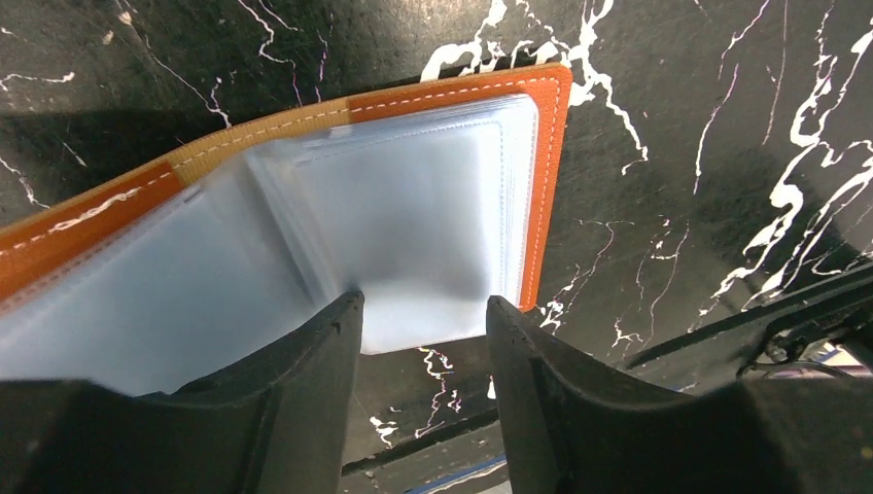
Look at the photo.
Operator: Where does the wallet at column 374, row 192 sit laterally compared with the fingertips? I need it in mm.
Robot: Left 12mm
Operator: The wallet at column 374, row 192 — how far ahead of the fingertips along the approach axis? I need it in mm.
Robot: About 7mm
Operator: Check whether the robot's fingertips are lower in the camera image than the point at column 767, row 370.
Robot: No
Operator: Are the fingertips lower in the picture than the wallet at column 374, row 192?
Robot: Yes
